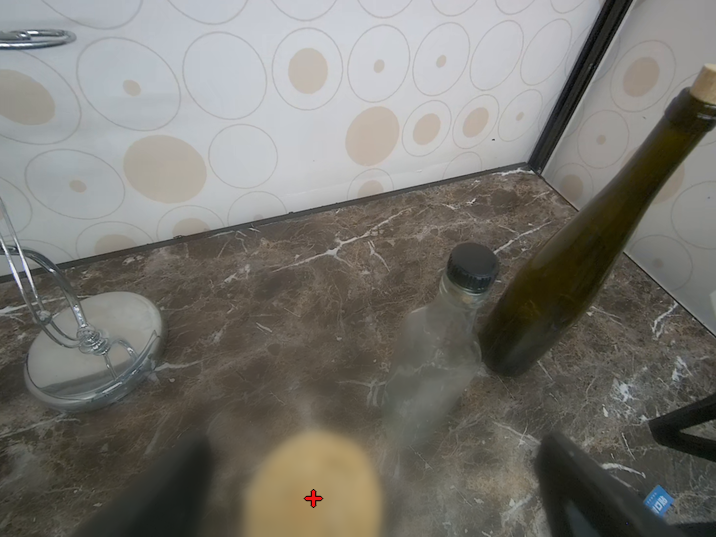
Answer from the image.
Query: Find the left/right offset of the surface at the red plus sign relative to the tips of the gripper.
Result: 1.0 cm left
